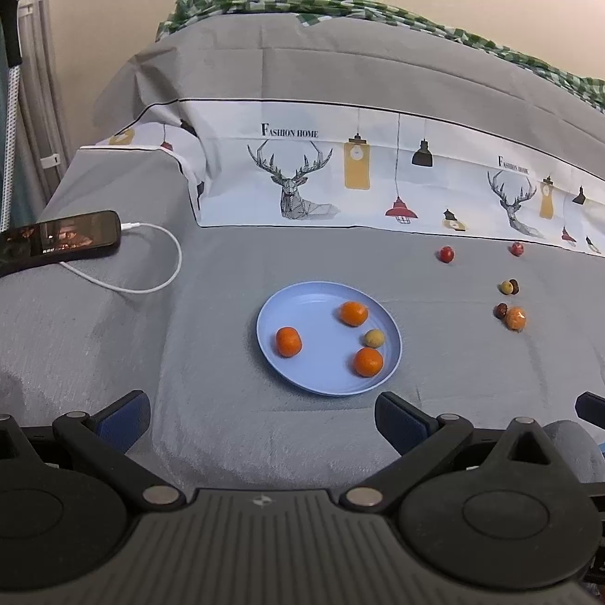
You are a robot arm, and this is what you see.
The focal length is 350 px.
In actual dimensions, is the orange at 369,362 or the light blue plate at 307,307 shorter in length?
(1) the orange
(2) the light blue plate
1
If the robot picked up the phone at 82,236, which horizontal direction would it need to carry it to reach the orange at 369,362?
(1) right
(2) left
1
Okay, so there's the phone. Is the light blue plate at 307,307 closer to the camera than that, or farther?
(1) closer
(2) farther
2
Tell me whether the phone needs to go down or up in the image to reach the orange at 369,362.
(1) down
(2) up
1
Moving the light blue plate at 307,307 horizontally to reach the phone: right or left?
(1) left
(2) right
1
